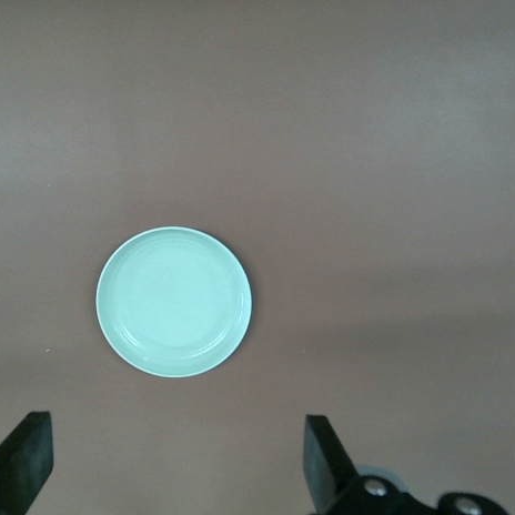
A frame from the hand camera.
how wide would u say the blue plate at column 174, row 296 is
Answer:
Just about 19.8 cm.
